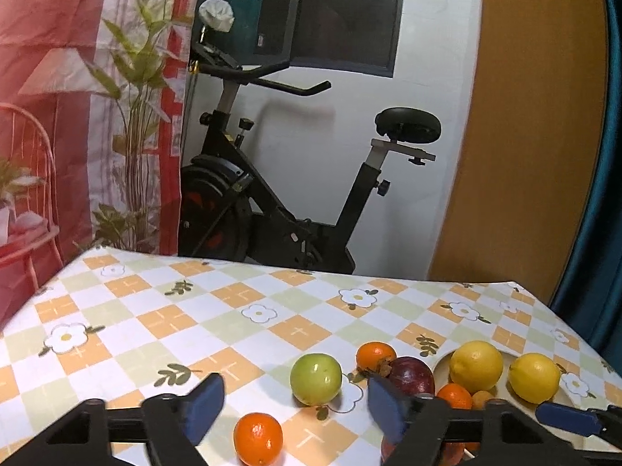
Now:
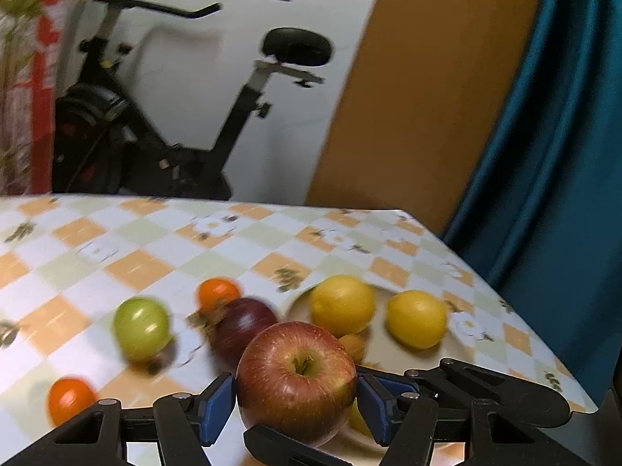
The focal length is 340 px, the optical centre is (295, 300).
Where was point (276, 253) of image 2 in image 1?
[414, 323]
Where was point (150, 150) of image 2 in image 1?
[282, 224]
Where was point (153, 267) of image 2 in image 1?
[312, 331]
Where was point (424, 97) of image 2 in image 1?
[528, 171]
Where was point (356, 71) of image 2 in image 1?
[468, 151]
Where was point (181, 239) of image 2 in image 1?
[333, 308]
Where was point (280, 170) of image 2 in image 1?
[398, 245]
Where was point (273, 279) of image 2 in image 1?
[415, 345]
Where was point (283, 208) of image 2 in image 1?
[414, 283]
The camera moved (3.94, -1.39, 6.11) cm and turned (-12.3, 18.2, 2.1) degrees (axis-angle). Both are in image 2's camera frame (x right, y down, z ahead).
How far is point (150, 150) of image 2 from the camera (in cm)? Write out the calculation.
In image 1: (282, 224)
Lens distortion: too large to triangulate
Depth by eye ≈ 77.0 cm
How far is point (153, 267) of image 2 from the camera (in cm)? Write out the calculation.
In image 1: (312, 331)
Lens distortion: too large to triangulate
Depth by eye ≈ 32.8 cm
